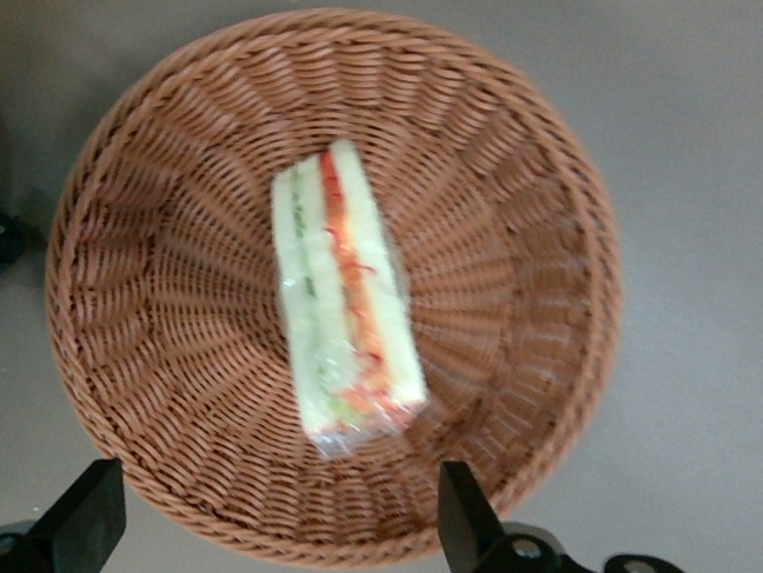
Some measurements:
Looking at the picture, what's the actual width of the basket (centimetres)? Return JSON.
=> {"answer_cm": 29.0}
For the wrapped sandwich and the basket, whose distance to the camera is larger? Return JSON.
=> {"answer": "basket"}
